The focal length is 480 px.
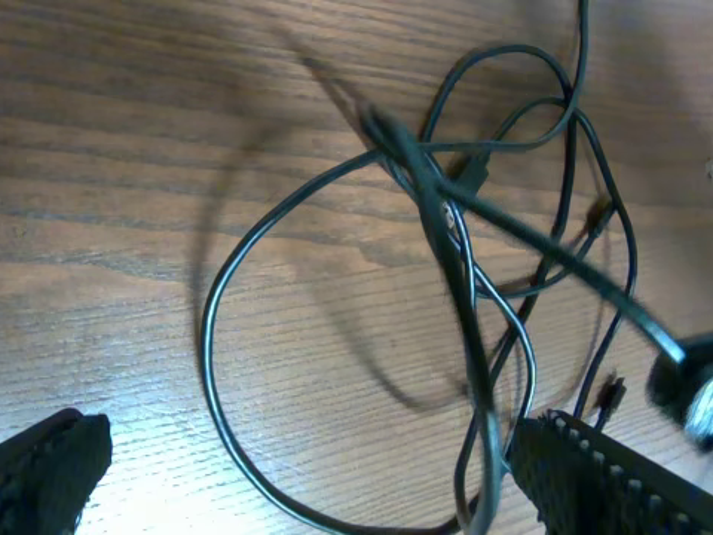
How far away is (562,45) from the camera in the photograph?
294mm

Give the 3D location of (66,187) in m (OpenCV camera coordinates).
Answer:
(-0.101, -0.028, 0.159)

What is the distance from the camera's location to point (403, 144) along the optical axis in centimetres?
23.0

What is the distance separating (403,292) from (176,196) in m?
0.115

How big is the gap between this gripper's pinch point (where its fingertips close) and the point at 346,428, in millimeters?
135

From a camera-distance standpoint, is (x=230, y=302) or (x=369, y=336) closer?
(x=230, y=302)

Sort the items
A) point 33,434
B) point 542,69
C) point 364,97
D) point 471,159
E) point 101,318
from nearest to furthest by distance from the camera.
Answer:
point 33,434, point 101,318, point 364,97, point 471,159, point 542,69

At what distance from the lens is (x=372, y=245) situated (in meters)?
0.227

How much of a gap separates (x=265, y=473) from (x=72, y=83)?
169 millimetres

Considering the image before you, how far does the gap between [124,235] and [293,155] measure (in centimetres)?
7.7

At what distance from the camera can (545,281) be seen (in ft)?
0.949

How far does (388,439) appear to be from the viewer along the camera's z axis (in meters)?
0.236

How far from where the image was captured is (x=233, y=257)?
0.191 m

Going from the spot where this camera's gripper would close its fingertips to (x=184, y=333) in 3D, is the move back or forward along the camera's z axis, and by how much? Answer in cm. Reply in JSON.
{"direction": "forward", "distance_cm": 8.8}

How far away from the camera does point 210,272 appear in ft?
0.613

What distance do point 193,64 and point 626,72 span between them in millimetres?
284

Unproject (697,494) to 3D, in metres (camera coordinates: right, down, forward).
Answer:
(0.045, 0.030, 0.068)

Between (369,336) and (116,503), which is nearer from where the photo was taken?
(116,503)

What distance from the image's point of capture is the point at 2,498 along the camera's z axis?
65mm

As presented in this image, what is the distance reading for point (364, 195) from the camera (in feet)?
0.735

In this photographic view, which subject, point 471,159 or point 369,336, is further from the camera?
point 471,159

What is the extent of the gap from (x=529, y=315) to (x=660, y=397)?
0.178 meters

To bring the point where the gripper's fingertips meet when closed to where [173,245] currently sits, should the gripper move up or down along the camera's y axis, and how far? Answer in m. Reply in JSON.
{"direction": "up", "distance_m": 0.042}

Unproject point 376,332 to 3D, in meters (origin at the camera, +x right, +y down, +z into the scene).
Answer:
(0.009, 0.030, 0.230)

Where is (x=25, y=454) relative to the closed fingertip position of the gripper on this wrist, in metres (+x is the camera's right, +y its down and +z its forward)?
(-0.042, -0.005, -0.025)

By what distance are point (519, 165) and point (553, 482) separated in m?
0.216

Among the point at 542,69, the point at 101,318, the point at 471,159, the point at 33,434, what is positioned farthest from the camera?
the point at 542,69
